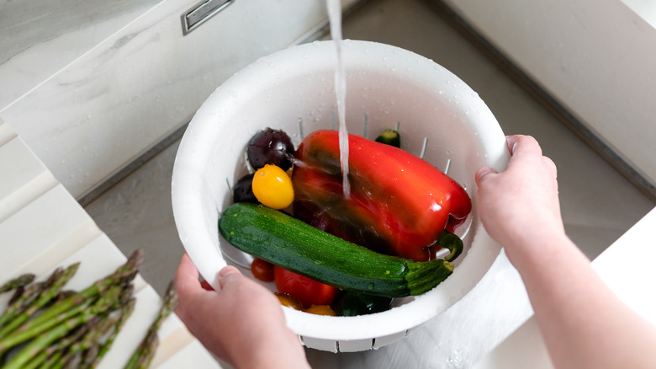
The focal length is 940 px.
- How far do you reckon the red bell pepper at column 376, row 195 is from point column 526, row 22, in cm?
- Around 23.6 centimeters.
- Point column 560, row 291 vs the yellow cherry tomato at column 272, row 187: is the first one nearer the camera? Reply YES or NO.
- YES.
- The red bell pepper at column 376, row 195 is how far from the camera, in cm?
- Around 70.8 centimeters.
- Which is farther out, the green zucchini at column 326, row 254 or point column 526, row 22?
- Point column 526, row 22.
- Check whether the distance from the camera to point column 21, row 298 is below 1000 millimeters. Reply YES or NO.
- YES.
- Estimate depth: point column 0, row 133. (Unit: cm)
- Around 58.9 centimeters.
